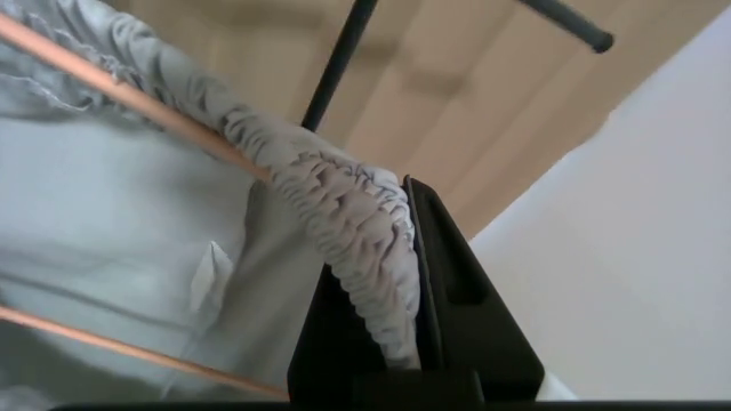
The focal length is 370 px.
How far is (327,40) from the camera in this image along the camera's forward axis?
694mm
